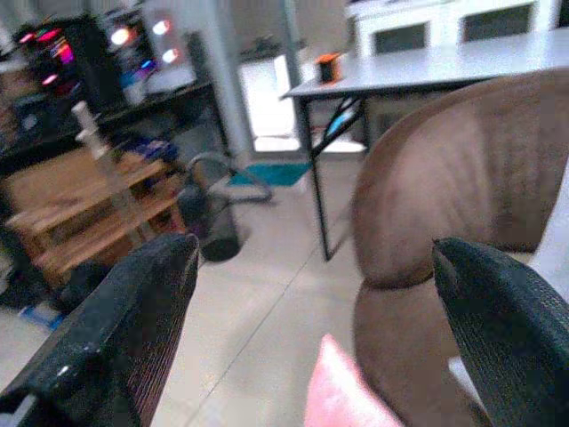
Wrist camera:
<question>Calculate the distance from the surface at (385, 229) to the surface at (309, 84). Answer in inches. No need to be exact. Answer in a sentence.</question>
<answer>From the surface at (385, 229) to the surface at (309, 84) it is 26in.</answer>
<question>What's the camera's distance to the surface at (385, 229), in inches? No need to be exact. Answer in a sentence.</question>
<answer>The surface at (385, 229) lies at roughly 27in from the camera.</answer>
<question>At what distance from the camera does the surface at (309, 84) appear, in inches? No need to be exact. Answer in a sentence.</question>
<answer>Relative to the camera, the surface at (309, 84) sits at a depth of 46in.</answer>
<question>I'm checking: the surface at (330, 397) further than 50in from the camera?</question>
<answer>No.</answer>
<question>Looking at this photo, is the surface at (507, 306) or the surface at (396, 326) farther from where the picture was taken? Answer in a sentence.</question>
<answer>Between the surface at (507, 306) and the surface at (396, 326), the greater distance from the camera belongs to the surface at (396, 326).</answer>
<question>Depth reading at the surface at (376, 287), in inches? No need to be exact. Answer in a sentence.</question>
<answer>The depth of the surface at (376, 287) is 30in.</answer>
